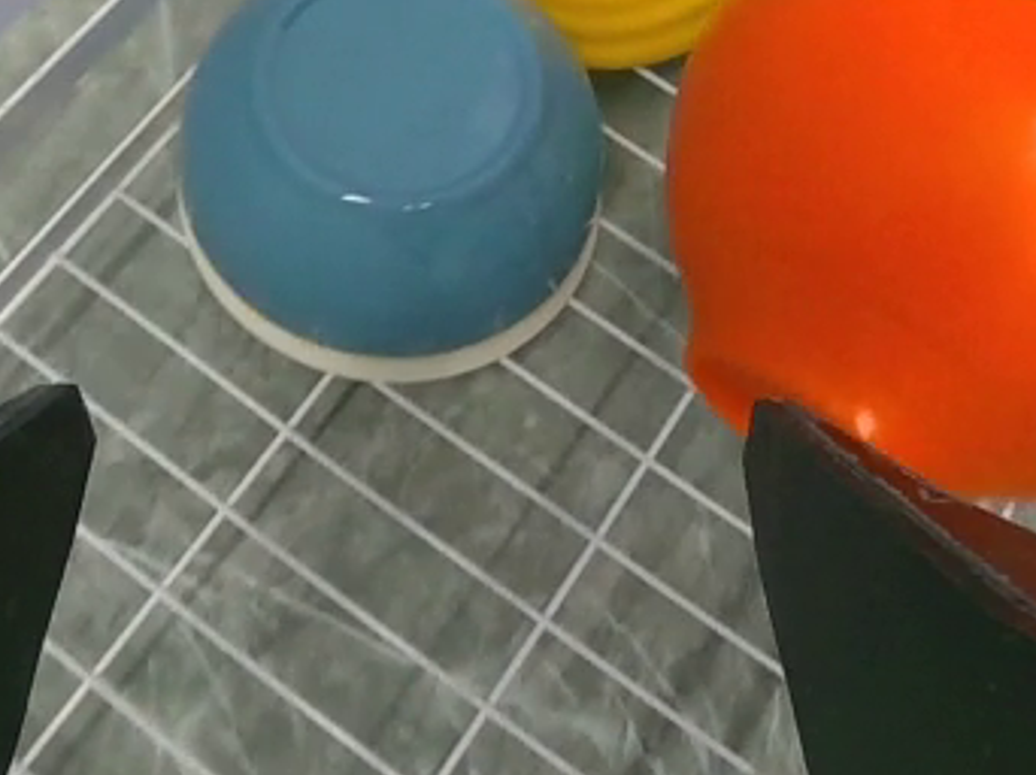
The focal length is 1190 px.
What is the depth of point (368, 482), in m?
0.36
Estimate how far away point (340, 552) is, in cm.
35.3
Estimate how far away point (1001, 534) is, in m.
0.10
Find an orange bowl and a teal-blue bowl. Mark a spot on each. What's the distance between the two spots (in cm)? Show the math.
Orange bowl: pixel (964, 228), depth ≈ 16.3 cm
Teal-blue bowl: pixel (392, 134), depth ≈ 28.9 cm
Offset across the image ≈ 9.0 cm
Depth offset = 28.9 - 16.3 = 12.6 cm
Distance = √(offset across the image² + depth offset²) = √(9.0² + 12.6²) = 15.5 cm
